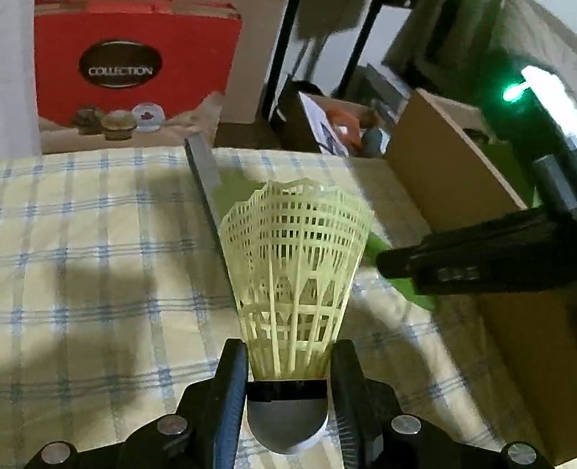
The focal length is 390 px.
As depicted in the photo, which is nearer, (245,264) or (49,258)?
(245,264)

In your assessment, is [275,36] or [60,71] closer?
[60,71]

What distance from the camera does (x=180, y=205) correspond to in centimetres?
28.5

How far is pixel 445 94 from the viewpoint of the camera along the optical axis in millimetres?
864

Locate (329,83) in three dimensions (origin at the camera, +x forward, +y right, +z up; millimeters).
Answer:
(1130, 124, 464)

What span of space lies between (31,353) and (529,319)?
1.106 feet

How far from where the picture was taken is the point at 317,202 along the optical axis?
0.386ft

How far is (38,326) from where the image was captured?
0.189 meters

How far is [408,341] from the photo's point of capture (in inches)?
10.21

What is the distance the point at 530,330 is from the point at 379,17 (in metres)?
1.025

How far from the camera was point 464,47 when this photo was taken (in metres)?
0.894

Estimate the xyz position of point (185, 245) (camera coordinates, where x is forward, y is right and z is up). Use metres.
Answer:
(0.261, -0.071, -0.007)

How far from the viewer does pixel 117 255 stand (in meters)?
0.240

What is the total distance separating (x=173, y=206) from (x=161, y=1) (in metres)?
0.373

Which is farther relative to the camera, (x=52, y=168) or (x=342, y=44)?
(x=342, y=44)

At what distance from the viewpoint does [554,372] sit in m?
0.223

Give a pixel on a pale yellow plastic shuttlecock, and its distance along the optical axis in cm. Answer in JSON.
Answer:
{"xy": [297, 263], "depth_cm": 11.7}

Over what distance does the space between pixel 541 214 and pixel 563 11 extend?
4.823 feet
